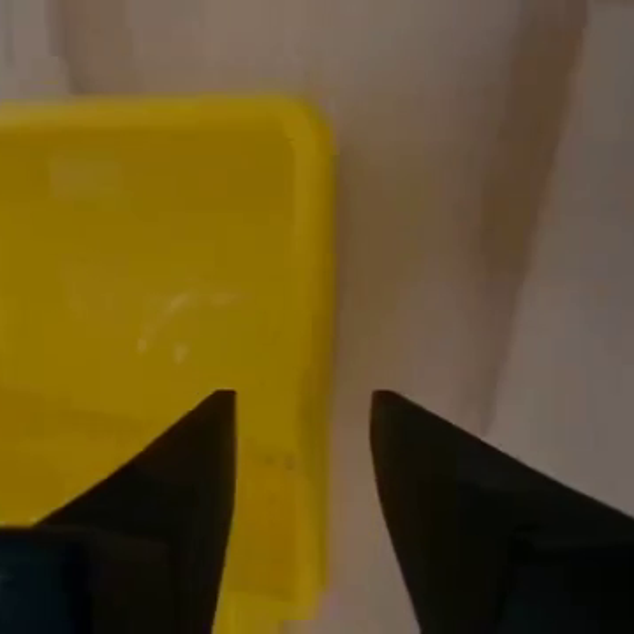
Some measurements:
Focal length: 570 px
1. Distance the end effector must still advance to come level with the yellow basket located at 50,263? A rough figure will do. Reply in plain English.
About 0.09 m along the axis.
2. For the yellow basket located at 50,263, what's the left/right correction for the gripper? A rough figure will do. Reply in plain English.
0.08 m to the left or so.
